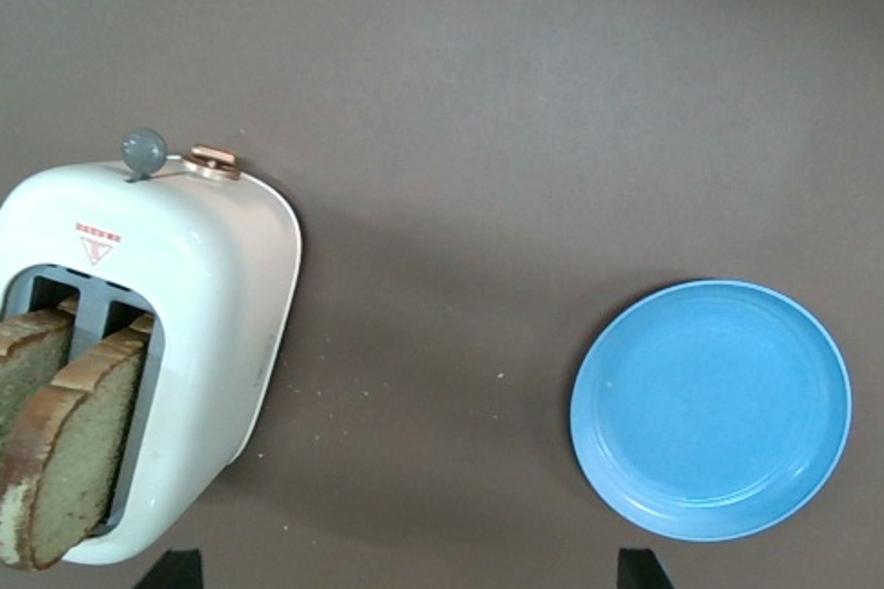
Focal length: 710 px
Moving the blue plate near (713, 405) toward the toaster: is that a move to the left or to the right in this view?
Left
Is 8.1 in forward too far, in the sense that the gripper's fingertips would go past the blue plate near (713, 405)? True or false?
False
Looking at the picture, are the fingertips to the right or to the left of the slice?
Right
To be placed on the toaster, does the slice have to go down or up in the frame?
Up
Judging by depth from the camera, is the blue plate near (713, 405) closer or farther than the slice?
Farther
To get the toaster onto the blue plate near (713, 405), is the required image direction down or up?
Down
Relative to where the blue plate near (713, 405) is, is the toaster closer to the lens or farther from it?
Closer
